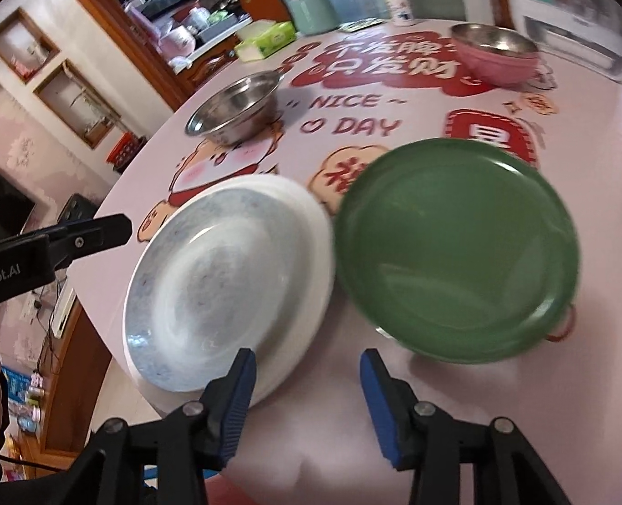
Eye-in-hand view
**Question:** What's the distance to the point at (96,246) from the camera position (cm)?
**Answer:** 11.8 cm.

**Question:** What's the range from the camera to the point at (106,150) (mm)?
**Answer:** 1257 mm.

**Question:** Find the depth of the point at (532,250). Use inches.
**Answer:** 5.6 in.

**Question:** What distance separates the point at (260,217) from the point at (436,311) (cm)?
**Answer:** 15.8 cm.

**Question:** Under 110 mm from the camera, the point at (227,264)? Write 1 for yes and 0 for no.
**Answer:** 0

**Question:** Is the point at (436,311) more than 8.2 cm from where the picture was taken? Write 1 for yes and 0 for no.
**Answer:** 1

